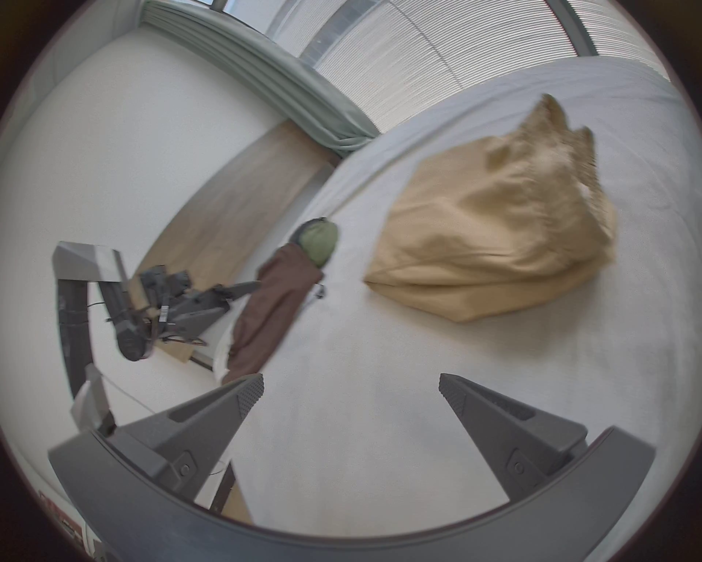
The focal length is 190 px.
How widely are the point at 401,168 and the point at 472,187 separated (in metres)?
0.294

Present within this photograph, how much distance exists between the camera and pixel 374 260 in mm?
214

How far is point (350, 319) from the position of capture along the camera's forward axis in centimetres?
24.2

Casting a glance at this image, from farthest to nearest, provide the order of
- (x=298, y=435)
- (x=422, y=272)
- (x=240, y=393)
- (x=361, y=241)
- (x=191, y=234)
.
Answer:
(x=191, y=234)
(x=361, y=241)
(x=298, y=435)
(x=422, y=272)
(x=240, y=393)

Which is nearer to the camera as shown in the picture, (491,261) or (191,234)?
(491,261)

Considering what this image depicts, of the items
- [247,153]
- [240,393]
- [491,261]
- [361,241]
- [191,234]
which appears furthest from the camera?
[247,153]

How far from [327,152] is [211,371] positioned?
1395 mm

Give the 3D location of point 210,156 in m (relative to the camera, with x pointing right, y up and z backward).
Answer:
(-0.726, 0.643, -0.724)

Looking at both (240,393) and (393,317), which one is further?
(393,317)

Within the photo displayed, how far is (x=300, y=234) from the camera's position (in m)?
0.470

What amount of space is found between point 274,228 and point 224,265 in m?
0.312

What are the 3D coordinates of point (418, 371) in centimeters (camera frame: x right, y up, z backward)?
(5.6, -7.5, -14.3)

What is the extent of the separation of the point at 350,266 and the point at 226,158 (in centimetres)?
101.0

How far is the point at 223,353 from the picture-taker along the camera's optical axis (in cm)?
60.4

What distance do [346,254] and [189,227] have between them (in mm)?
788

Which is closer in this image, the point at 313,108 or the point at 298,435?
the point at 298,435

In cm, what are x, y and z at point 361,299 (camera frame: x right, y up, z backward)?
(1.4, -2.3, -24.8)

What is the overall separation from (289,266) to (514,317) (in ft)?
1.397

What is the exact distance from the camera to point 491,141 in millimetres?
150

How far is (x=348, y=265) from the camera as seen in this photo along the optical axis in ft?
1.056

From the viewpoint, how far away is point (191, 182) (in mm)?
672

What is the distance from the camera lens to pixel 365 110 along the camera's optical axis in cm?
91.5

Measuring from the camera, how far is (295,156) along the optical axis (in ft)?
3.218
